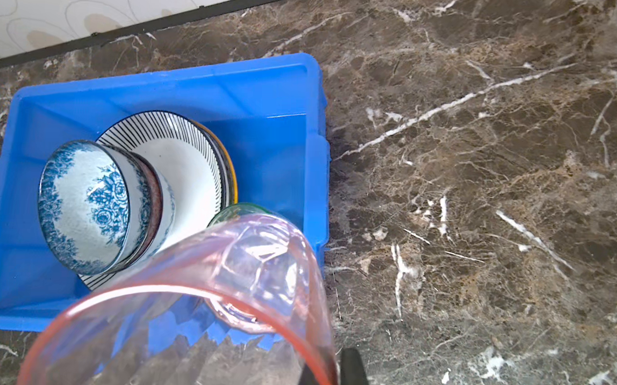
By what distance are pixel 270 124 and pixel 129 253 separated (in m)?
0.200

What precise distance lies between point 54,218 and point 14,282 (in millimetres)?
108

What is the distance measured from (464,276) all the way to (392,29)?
28.6 cm

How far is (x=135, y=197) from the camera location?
282 mm

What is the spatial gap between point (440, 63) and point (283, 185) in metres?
0.229

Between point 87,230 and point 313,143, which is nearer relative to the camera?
point 313,143

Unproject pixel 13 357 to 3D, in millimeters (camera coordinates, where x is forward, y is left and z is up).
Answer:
(439, 389, -205)

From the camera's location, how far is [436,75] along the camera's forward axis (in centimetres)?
34.5

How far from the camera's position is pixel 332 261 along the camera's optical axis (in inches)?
13.48

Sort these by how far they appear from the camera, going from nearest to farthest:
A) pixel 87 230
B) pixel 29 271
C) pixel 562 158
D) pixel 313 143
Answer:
pixel 313 143, pixel 562 158, pixel 87 230, pixel 29 271

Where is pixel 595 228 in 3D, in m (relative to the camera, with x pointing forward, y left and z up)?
(0.276, -0.284, -0.033)

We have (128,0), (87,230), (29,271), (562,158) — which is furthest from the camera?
(128,0)

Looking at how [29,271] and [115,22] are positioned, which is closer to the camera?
[29,271]

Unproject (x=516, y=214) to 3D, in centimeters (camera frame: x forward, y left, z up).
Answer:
(29.8, -21.7, -2.1)

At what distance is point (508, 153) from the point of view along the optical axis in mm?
310

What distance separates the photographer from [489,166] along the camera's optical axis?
31.3cm

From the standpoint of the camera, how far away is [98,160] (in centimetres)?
32.5

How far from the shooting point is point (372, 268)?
329 mm

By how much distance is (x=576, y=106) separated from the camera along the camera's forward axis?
0.977ft

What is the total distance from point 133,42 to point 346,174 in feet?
1.250

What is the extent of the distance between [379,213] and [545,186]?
172mm

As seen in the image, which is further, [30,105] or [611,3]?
[30,105]

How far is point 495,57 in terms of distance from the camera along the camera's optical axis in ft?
1.083
